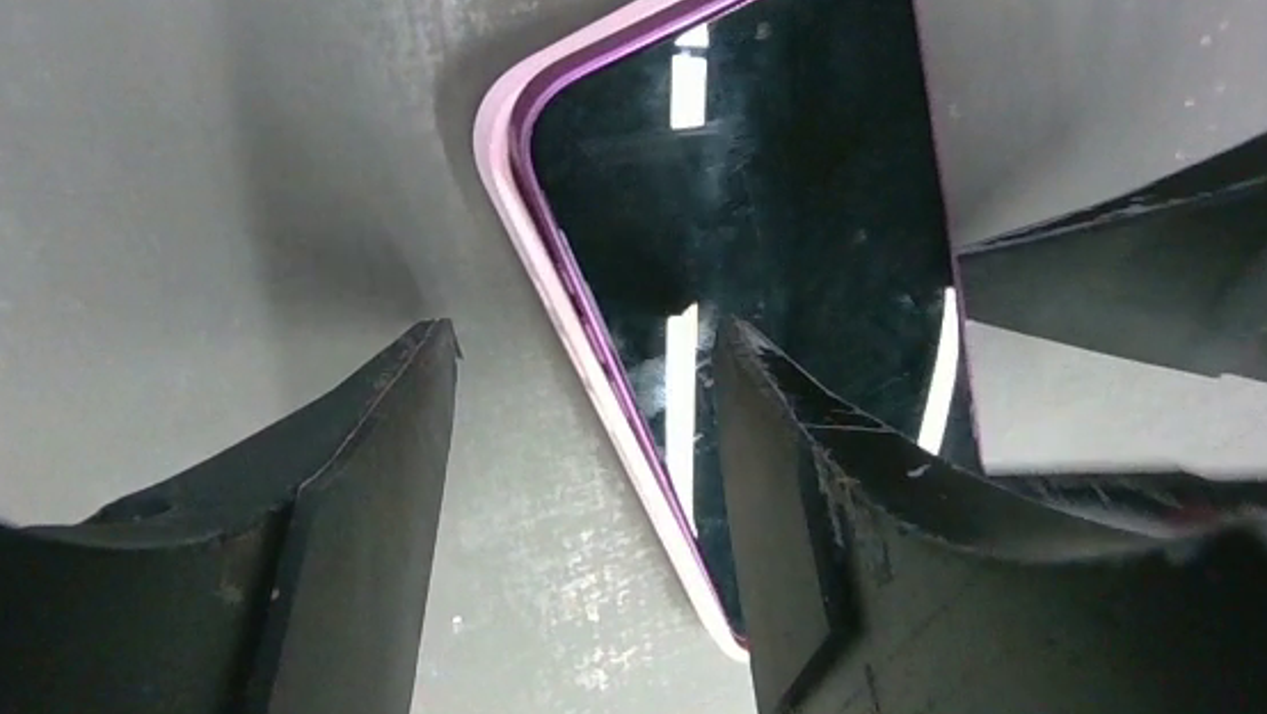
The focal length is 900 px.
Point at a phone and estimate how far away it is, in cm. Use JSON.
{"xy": [712, 156], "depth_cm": 14.4}
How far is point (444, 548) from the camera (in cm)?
17.1
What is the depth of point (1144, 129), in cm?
22.2
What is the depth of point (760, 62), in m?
0.140
